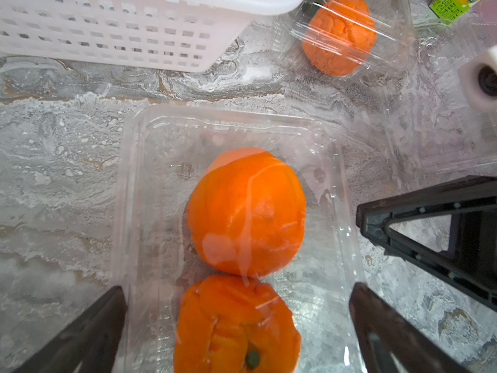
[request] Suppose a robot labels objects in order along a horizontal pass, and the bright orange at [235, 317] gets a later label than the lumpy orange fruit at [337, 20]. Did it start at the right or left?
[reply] right
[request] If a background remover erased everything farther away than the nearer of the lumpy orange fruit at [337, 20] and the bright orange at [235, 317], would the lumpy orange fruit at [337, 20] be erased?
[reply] yes
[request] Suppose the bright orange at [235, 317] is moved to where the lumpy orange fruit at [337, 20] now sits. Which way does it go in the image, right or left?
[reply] right
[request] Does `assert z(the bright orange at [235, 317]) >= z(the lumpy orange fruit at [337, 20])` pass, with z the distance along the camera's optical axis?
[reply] no
